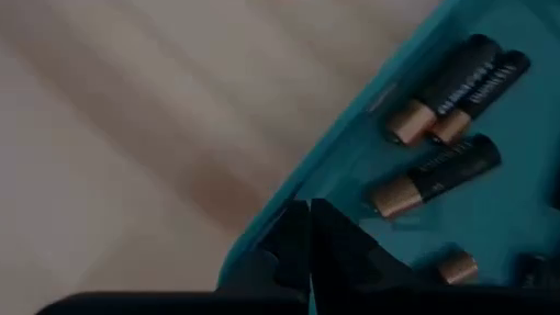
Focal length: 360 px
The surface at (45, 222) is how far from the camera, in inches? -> I'd estimate 6.3 inches.
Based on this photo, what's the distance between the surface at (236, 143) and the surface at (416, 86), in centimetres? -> About 7.6 centimetres.
